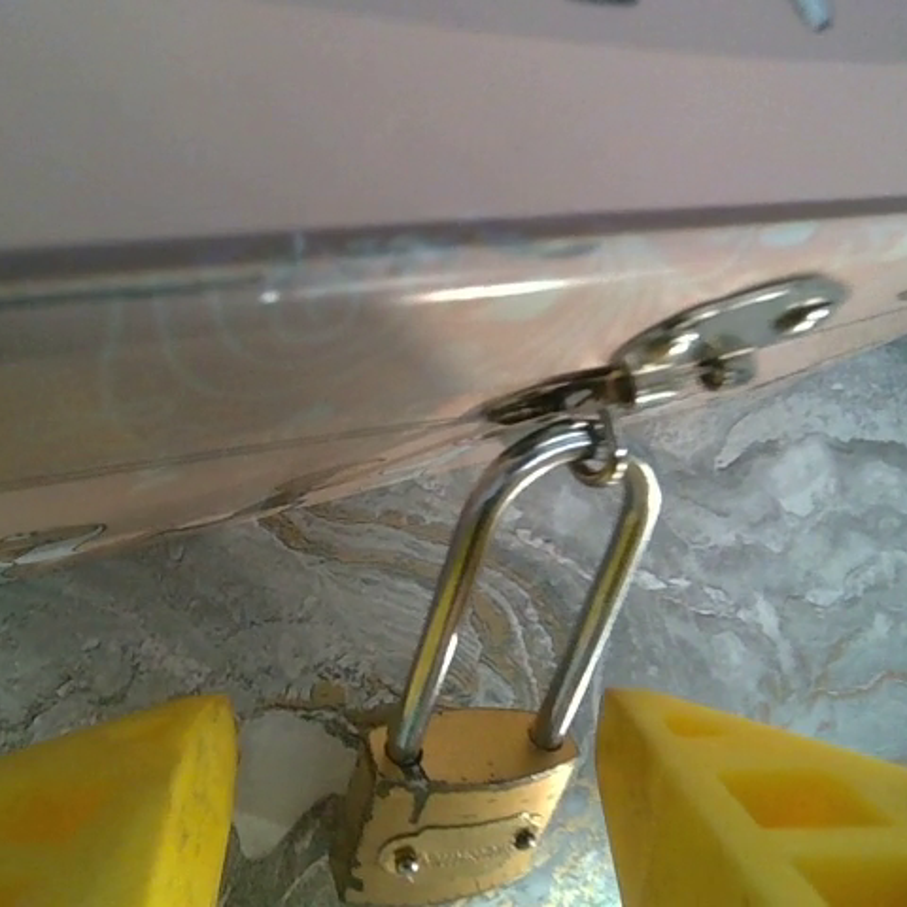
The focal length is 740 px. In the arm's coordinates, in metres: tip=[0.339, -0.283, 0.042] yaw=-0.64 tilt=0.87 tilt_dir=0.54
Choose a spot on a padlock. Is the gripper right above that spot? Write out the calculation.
Padlock: pixel (450, 822)
Going straight down, the gripper lands at: (412, 733)
Offset right in the image ≈ 0.007 m
Offset up in the image ≈ -0.011 m
Image right, in the arm's axes = (cos(yaw), sin(yaw)) = (cos(-0.64), sin(-0.64)) = (0.802, -0.597)
Image up, in the arm's axes = (-sin(yaw), cos(yaw)) = (0.597, 0.802)
Move = offset right * image right + offset up * image up = 0.007 * (0.802, -0.597) + (-0.011) * (0.597, 0.802) = (-0.001, -0.013) m
Target = tip + move = (0.339, -0.283) + (-0.001, -0.013) = (0.338, -0.296) m
Length of the move = sqrt((-0.001)^2 + (-0.013)^2) = 0.013 m
Lined up (within 0.02 m)? 0.013 < 0.02, so yes
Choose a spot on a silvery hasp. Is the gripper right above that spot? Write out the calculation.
Silvery hasp: pixel (696, 348)
Going straight down, the gripper lands at: (412, 733)
Offset right in the image ≈ 0.002 m
Offset up in the image ≈ 0.029 m
Image right, in the arm's axes = (cos(yaw), sin(yaw)) = (cos(-0.64), sin(-0.64)) = (0.802, -0.597)
Image up, in the arm's axes = (-sin(yaw), cos(yaw)) = (0.597, 0.802)
Move = offset right * image right + offset up * image up = 0.002 * (0.802, -0.597) + 0.029 * (0.597, 0.802) = (0.019, 0.022) m
Target = tip + move = (0.339, -0.283) + (0.019, 0.022) = (0.358, -0.261) m
Length of the move = sqrt(0.019^2 + 0.022^2) = 0.029 m
Lined up (within 0.02 m)? 0.029 >= 0.02, so no
